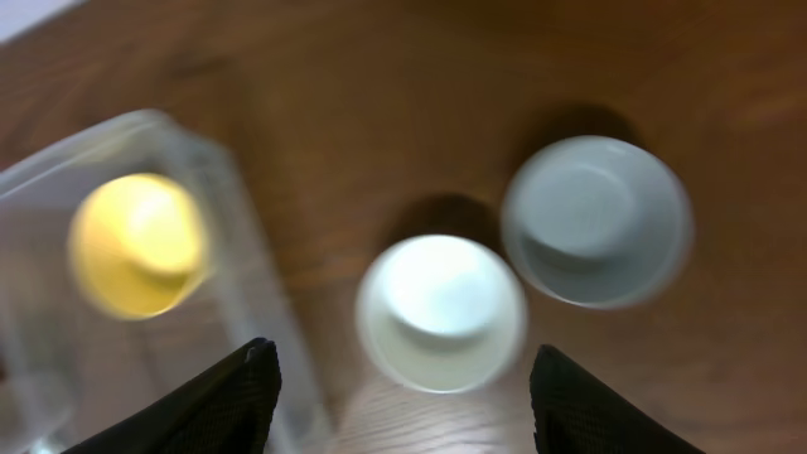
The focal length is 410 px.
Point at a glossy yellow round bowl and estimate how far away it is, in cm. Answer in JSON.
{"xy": [139, 241], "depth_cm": 34.3}
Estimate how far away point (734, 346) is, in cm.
31.7
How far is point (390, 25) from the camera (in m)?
0.345
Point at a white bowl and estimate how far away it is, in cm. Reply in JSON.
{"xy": [598, 228], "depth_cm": 32.3}
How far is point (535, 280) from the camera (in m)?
0.315
